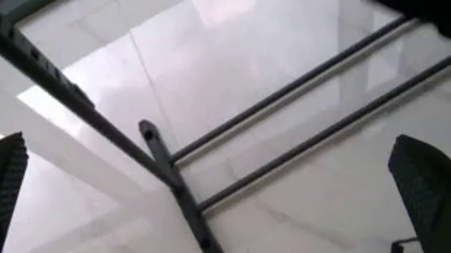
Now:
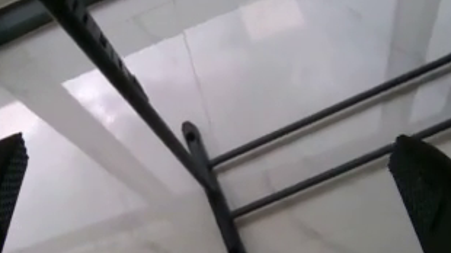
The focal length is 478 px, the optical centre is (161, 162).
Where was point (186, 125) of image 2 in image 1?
[143, 124]
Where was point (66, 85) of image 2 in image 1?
[21, 97]
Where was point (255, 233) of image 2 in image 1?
[224, 223]
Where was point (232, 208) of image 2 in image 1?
[198, 201]
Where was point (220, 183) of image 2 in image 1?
[183, 178]
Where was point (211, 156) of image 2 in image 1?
[172, 151]
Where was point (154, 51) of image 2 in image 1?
[103, 54]
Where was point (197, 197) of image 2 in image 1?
[163, 194]
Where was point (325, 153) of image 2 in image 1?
[283, 135]
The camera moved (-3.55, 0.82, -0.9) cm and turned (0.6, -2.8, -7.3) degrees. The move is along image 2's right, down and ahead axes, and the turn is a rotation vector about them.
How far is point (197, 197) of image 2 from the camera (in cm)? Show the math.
Same point in image 1: (163, 194)
Lens distortion: small
Without the rotation = (163, 194) rotated by (-0.6, 2.8, 7.3) degrees = (182, 201)
Disparity in x = 182 - 197 = -15 px
Pixels from centre = 182 - 161 = 21 px
Depth = (focal length * move right - pixels from centre * move ahead) / disparity = (478 * (-3.55) - 21 * (-0.9)) / (-15) = (-1696.9 - (-18.9)) / (-15) = -1678 / (-15) = 111.9 cm
